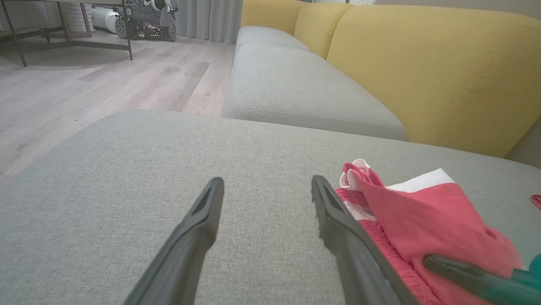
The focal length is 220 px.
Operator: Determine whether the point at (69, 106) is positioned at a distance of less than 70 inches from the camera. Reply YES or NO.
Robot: YES
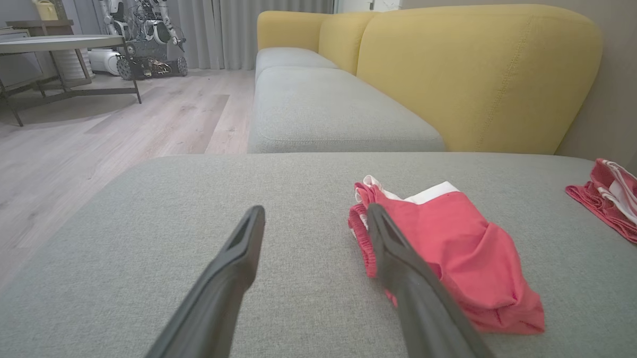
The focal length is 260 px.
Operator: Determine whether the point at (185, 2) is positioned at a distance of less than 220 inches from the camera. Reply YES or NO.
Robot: YES
